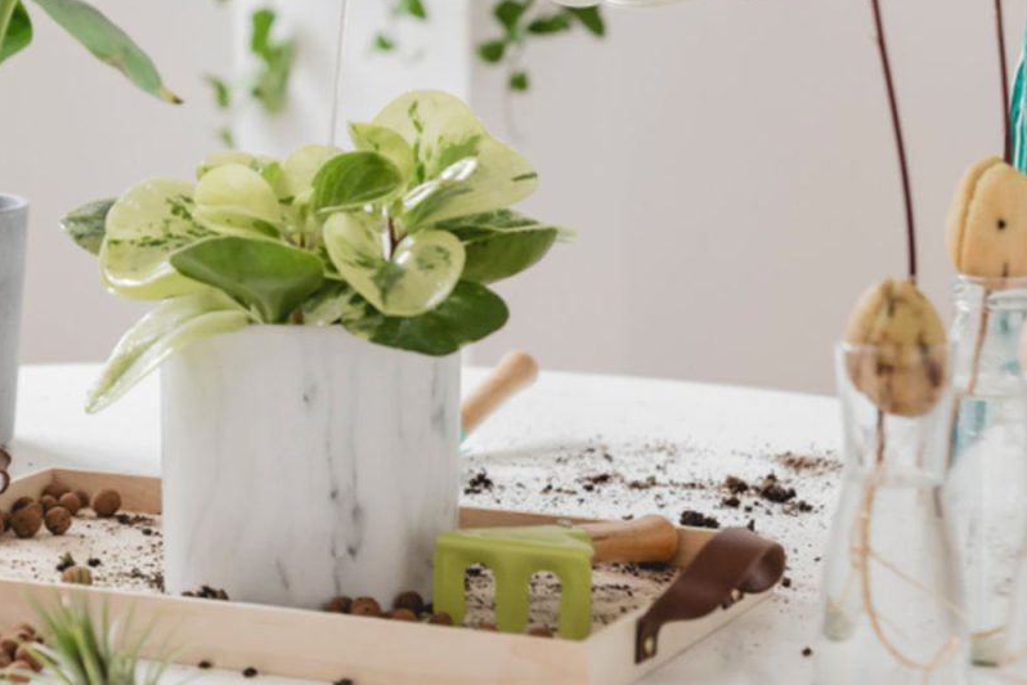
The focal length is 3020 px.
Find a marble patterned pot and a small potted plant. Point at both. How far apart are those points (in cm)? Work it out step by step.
Marble patterned pot: at (304, 466), depth ≈ 133.3 cm
Small potted plant: at (315, 345), depth ≈ 132.7 cm
Difference in the image plane ≈ 5.4 cm
Depth difference = 133.3 - 132.7 = 0.6 cm
Distance = √(difference in the image plane² + depth difference²) = √(5.4² + 0.6²) = 5.4 cm
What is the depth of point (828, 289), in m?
3.31
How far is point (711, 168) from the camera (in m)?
3.31
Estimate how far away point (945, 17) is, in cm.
320.7
